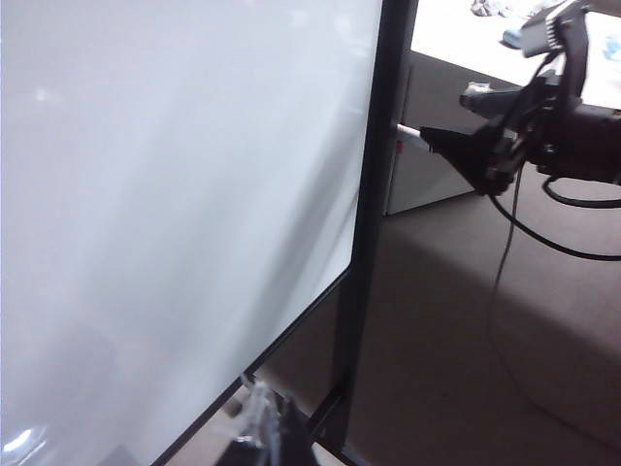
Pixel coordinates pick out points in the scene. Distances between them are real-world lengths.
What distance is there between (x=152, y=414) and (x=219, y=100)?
243 millimetres

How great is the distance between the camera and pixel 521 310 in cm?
140.5

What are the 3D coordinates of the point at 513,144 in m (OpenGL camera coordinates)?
(0.176, 0.081, -0.399)

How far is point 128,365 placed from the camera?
0.968 ft

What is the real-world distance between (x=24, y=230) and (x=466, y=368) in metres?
1.25

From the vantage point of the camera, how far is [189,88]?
240mm

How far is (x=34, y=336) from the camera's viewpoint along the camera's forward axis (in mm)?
225

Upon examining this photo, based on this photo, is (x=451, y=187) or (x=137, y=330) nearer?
(x=137, y=330)

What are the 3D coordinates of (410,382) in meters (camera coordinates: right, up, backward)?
(0.253, -0.406, -1.213)

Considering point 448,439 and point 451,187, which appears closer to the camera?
point 448,439

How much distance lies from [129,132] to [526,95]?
1.053ft

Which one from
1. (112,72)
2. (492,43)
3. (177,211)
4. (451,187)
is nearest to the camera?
(112,72)

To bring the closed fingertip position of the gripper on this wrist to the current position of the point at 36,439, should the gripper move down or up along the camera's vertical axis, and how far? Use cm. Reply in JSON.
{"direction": "down", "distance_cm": 8.1}

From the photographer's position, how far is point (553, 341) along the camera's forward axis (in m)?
1.32

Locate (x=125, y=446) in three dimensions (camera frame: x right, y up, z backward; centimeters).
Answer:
(-14.4, -15.9, -33.1)

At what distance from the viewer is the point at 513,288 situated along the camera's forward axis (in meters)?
1.47

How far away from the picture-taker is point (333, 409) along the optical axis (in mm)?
805

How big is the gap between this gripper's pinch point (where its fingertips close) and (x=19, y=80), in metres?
0.16

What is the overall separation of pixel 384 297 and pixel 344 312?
0.81 m

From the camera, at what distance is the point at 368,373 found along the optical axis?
122.8cm

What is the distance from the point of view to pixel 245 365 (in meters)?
0.44

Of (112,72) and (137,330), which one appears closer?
(112,72)

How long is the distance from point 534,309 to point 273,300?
1233 mm

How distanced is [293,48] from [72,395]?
0.26 m

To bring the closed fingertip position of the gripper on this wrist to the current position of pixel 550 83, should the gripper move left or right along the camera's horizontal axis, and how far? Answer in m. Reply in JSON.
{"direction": "right", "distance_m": 0.205}

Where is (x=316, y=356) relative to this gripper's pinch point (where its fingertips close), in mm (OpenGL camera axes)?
(4, -273, -1020)

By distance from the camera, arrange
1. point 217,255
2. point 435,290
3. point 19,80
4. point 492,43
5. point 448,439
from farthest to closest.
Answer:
point 435,290 → point 448,439 → point 492,43 → point 217,255 → point 19,80
